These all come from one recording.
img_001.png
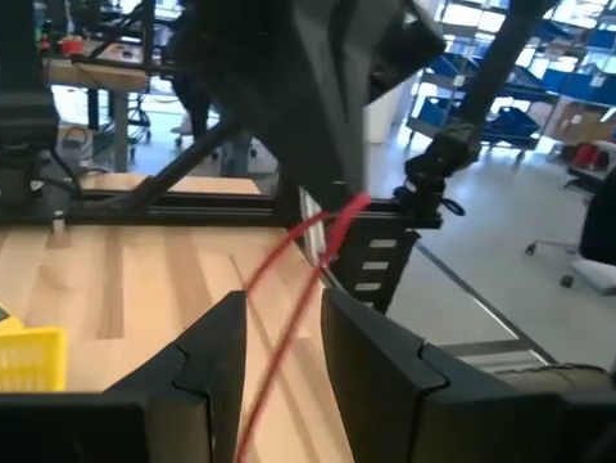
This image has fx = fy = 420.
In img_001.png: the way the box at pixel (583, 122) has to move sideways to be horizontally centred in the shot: left.
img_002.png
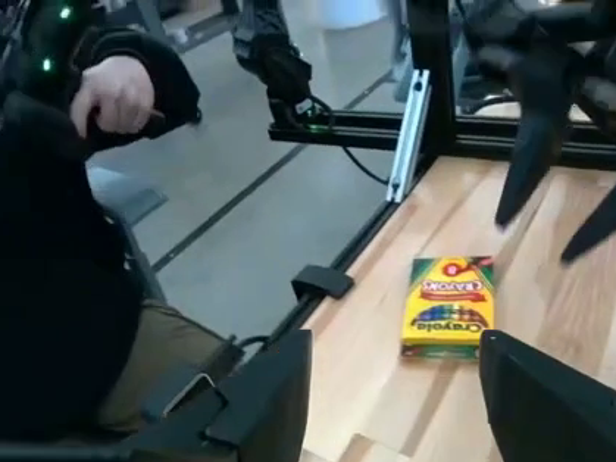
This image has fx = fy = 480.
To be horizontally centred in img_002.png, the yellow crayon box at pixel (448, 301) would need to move left.
